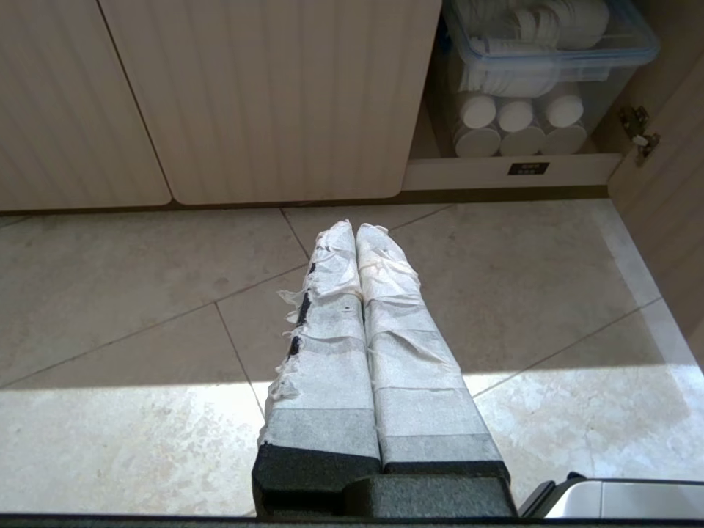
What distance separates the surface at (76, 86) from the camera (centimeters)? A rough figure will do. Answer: 64
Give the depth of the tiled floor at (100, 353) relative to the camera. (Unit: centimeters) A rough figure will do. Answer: 76
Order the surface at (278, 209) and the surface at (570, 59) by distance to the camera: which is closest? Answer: surface at (570, 59)
